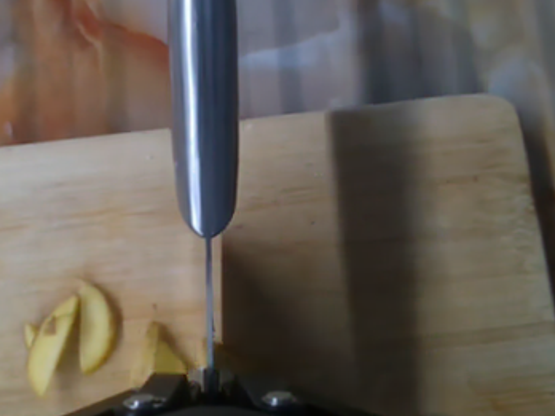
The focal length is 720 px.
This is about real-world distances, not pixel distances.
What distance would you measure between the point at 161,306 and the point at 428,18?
0.581 ft

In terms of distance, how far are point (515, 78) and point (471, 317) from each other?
0.366ft

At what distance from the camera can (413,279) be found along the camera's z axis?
0.298 metres

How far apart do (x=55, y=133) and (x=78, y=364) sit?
103 millimetres

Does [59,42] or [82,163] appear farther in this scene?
[59,42]

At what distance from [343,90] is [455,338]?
117 mm

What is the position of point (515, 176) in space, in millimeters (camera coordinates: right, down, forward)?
(98, -13, 306)

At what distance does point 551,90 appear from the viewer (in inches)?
13.05

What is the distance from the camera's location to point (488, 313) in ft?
0.976

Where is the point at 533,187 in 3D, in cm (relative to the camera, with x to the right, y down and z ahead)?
(11.1, -0.9, 32.4)

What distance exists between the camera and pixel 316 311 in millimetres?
293

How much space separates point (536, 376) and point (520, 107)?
11.7cm

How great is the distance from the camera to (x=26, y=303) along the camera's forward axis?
0.940 ft

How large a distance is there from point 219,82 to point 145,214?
0.143m

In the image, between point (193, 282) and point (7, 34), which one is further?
point (7, 34)

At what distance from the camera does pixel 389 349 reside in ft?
0.961

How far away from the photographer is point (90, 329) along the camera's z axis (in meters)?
0.283

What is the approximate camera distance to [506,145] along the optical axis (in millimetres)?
308

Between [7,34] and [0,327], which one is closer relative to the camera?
[0,327]

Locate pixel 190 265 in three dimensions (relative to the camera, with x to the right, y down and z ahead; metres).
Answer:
(-0.035, 0.023, 0.292)

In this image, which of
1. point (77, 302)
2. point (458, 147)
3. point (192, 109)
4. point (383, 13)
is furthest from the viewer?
point (383, 13)

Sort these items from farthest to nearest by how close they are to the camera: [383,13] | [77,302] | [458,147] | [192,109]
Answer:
[383,13] → [458,147] → [77,302] → [192,109]

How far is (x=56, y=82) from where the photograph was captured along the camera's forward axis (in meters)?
0.319
